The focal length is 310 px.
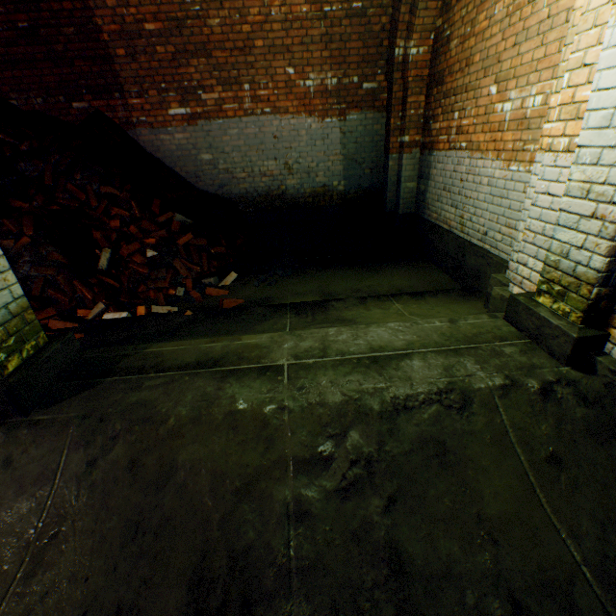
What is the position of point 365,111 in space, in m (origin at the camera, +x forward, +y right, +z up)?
(5.61, 1.04, 3.58)

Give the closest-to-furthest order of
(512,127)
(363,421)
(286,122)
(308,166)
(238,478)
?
1. (238,478)
2. (363,421)
3. (512,127)
4. (286,122)
5. (308,166)

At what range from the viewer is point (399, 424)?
1.77m

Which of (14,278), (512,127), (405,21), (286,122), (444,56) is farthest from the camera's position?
(286,122)

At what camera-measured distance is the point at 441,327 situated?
2.48 meters

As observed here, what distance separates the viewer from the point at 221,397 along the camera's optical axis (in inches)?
76.1

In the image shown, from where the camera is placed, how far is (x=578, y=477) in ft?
5.22

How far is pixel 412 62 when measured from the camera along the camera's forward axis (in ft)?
15.5

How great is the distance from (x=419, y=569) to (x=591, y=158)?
2.36 metres

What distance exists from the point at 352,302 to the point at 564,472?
7.97 ft

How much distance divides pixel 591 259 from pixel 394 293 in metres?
2.40

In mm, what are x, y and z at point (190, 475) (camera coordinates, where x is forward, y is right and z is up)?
(1659, -635, -905)

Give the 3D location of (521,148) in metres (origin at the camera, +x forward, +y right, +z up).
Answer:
(3.04, 2.11, 1.57)

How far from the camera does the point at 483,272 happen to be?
368 centimetres

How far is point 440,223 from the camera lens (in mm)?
4840

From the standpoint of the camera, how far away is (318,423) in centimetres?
179

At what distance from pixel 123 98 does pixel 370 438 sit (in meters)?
6.59

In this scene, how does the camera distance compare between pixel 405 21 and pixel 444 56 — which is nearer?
pixel 444 56

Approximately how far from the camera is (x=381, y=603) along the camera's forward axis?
1.27 meters

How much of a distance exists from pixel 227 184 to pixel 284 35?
2537 millimetres

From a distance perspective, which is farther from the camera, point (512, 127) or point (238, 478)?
point (512, 127)

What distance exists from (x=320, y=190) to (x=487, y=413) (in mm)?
5391

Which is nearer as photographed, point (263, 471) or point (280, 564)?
point (280, 564)
